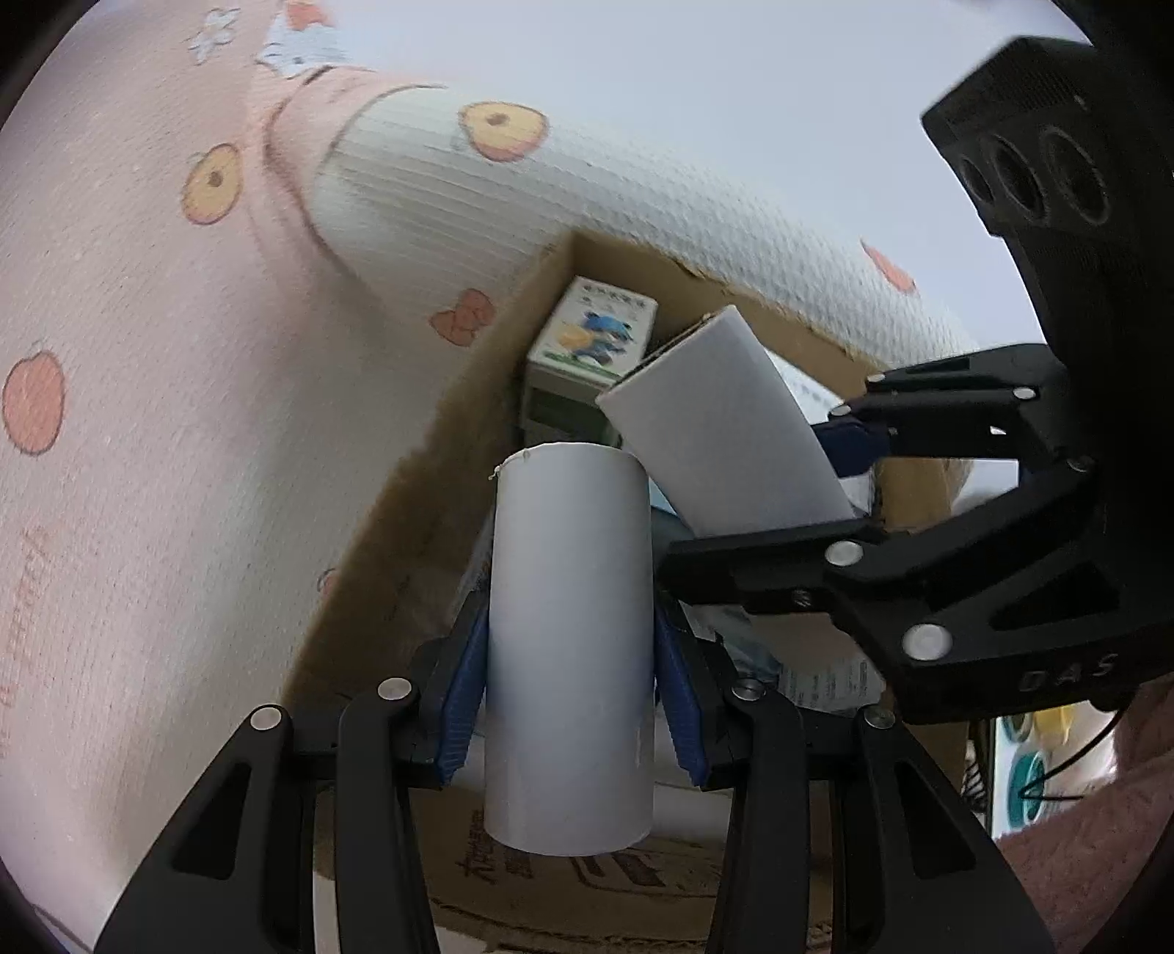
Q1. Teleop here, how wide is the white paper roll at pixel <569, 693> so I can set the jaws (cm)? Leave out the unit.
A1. 3.9

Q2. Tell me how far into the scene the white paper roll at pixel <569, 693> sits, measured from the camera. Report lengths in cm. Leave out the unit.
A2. 9.2

